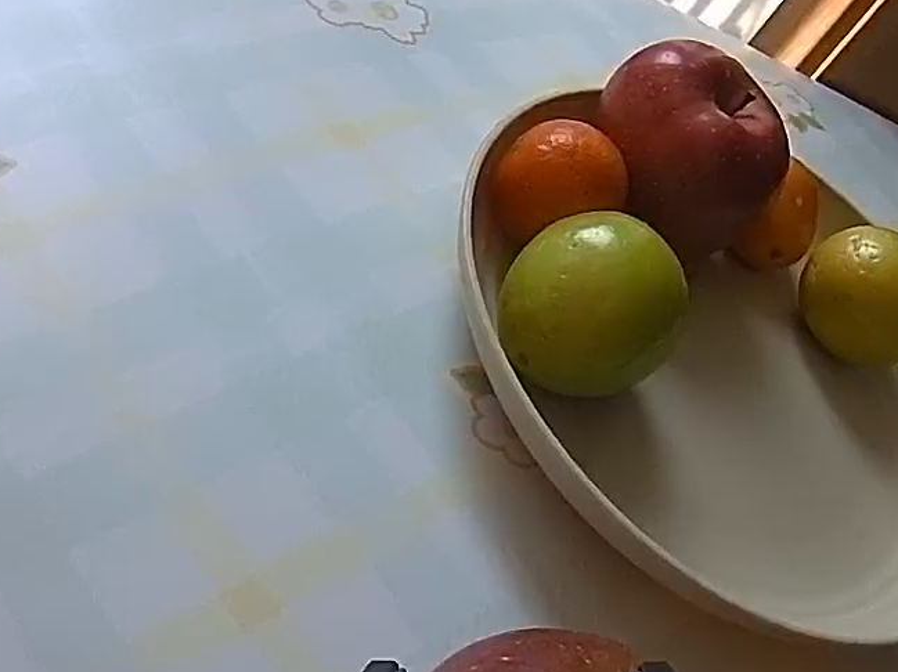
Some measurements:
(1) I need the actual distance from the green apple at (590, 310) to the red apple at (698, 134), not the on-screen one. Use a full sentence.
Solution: The real-world distance between the green apple at (590, 310) and the red apple at (698, 134) is approximately 7.2 centimetres.
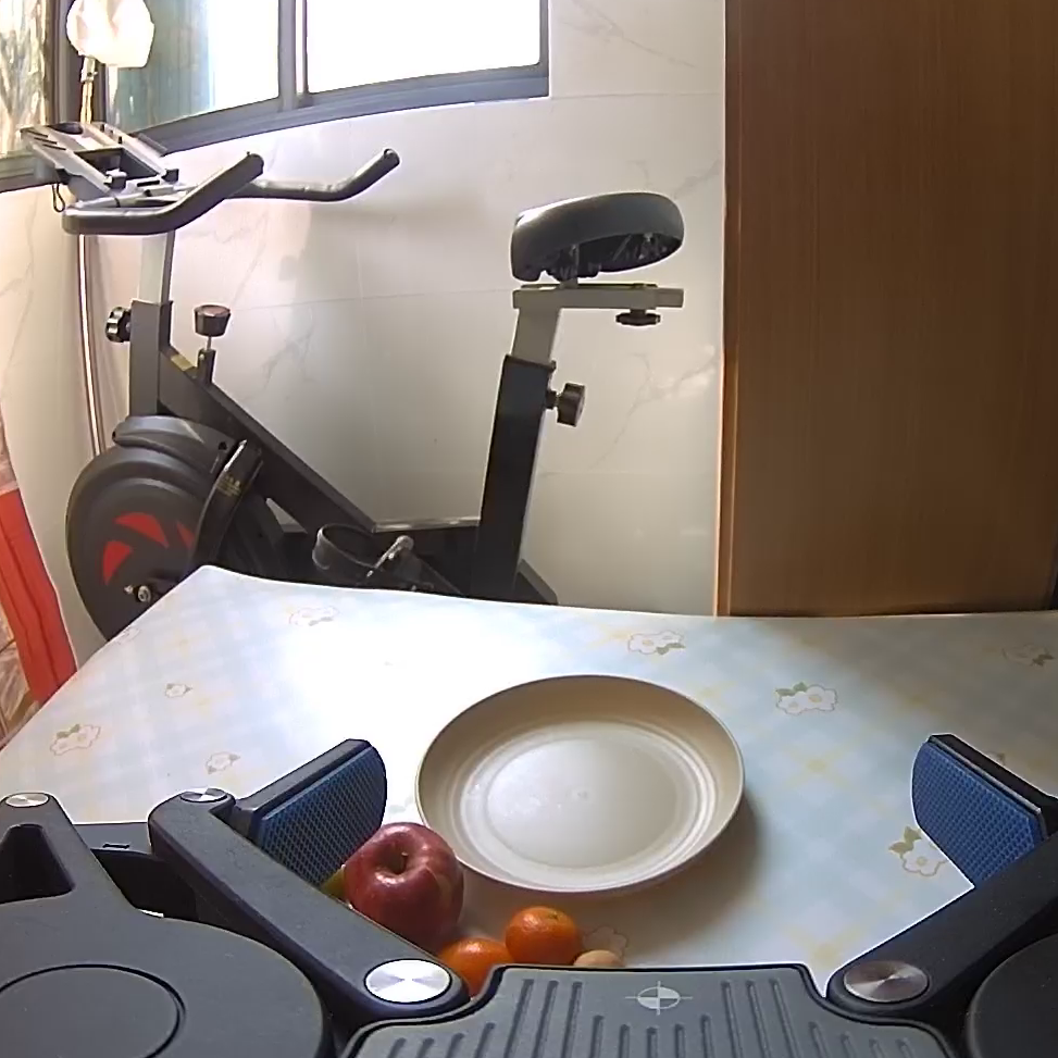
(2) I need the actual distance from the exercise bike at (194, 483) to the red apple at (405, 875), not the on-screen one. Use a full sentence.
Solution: The real-world distance between the exercise bike at (194, 483) and the red apple at (405, 875) is approximately 91.9 centimetres.
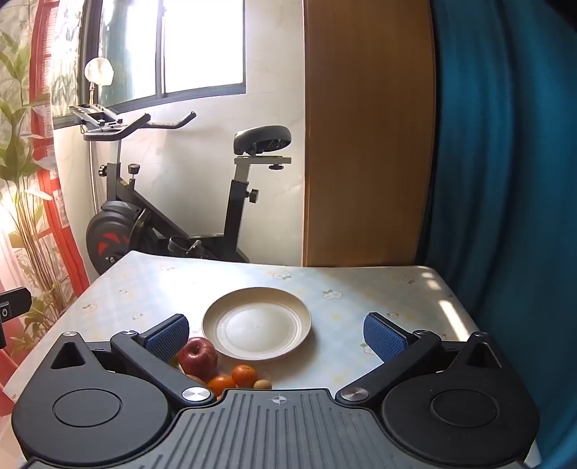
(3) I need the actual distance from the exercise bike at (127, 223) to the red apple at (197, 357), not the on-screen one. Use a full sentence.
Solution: The real-world distance between the exercise bike at (127, 223) and the red apple at (197, 357) is approximately 92.7 centimetres.
